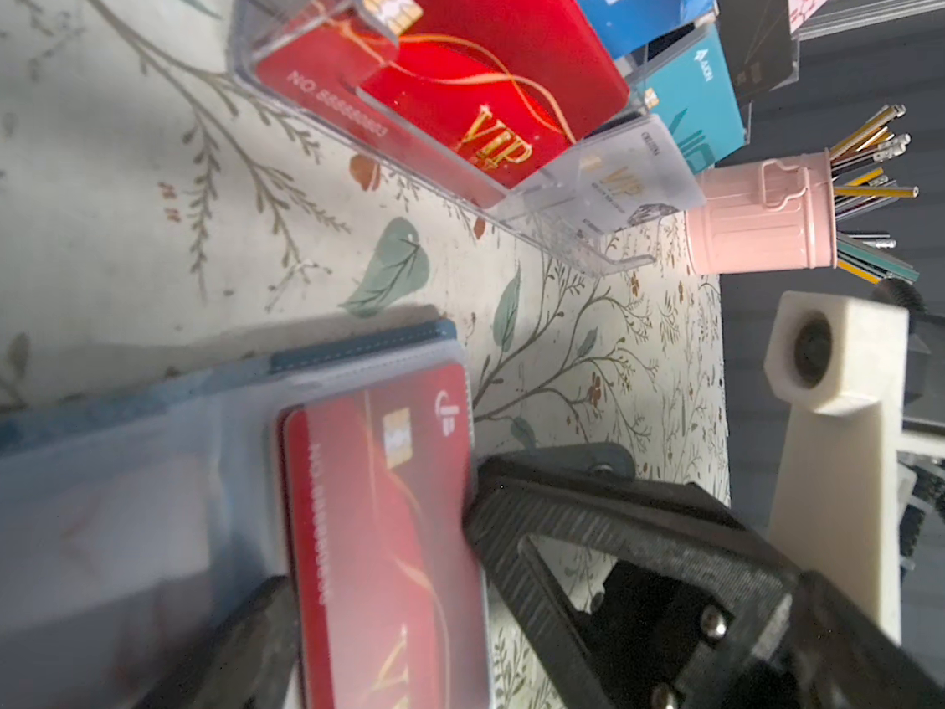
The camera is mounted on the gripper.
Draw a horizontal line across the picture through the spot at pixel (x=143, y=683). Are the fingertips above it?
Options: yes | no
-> yes
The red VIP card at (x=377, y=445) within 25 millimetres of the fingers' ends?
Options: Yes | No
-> No
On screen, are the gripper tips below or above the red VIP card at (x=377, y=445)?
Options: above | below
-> below
